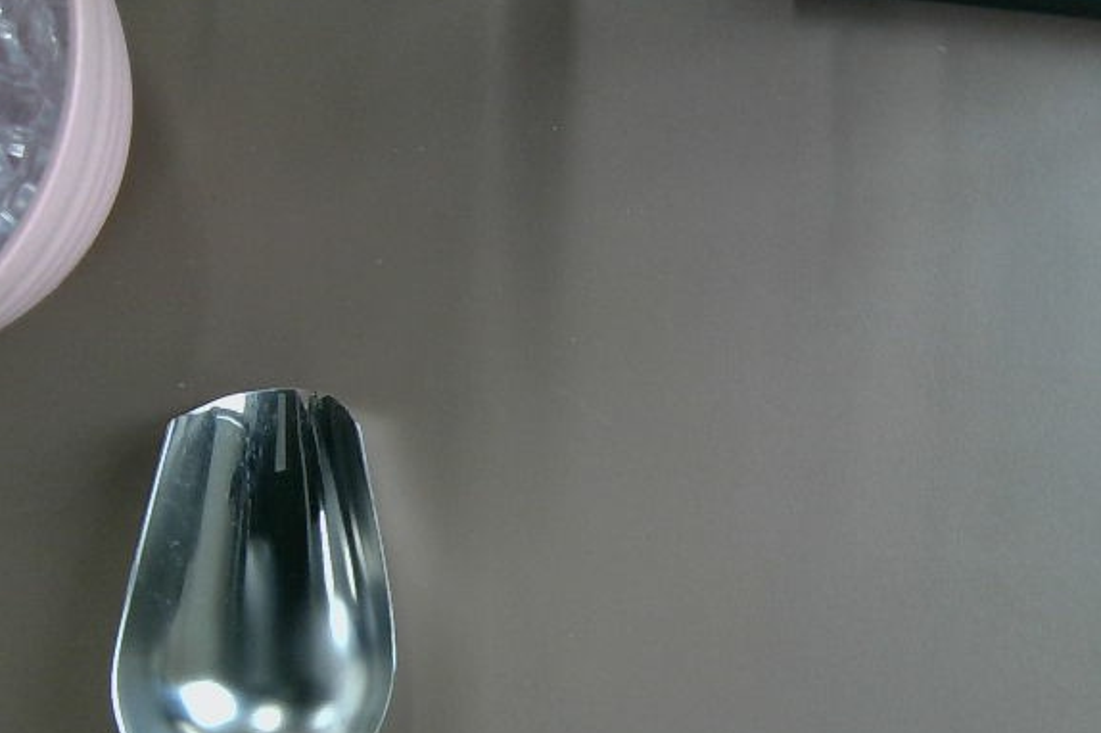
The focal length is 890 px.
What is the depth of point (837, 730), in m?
0.346
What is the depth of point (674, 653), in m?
0.345
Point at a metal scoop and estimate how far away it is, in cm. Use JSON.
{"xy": [256, 639], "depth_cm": 31.9}
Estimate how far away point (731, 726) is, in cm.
34.6
